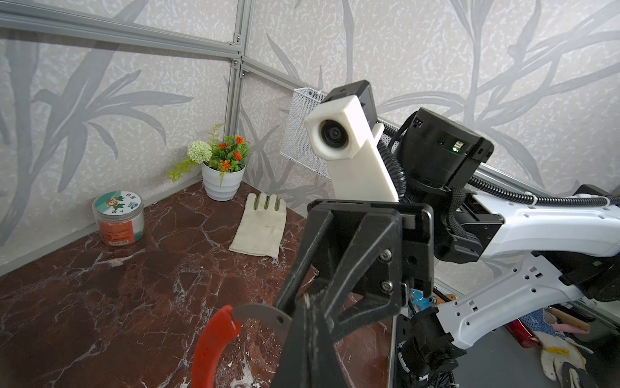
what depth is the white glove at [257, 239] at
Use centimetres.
61.9 centimeters.
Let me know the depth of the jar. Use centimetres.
45.7 centimeters.
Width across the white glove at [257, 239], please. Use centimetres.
12.9 centimeters.
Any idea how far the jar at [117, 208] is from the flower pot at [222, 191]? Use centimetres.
25.5 centimeters.
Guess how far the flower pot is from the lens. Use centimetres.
66.8 centimeters.
